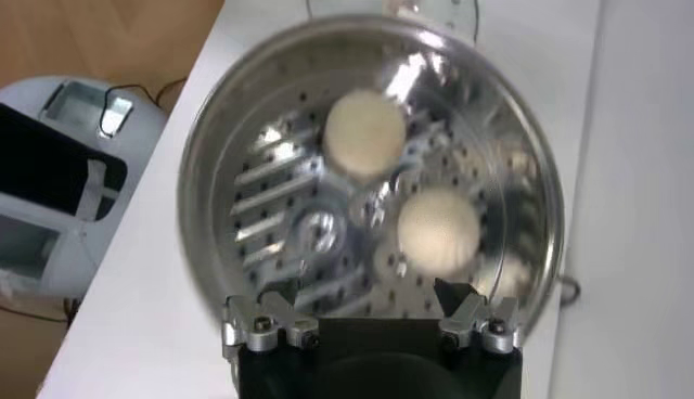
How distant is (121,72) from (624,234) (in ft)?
4.809

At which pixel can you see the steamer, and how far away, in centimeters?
(217,141), 29.6 centimeters

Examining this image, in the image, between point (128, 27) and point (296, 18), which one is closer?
point (296, 18)

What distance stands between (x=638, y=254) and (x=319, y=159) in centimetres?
52.2

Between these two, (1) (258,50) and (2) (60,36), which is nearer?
(1) (258,50)

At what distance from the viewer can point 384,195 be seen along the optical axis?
0.341 m

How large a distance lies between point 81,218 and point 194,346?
0.661 m

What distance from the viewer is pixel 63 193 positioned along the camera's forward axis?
83.0cm

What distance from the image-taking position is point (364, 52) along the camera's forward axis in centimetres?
33.4

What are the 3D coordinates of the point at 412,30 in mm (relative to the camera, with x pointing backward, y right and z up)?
(-304, 53, 146)

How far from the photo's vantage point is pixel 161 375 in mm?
408

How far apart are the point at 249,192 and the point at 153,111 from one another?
0.856 m

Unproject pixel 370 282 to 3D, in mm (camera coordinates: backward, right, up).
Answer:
(-323, 17, -74)

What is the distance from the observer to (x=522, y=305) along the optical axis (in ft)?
0.898

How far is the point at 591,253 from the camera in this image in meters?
0.525

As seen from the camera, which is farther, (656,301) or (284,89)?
(656,301)

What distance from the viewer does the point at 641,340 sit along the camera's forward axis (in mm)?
508

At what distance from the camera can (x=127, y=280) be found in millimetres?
423
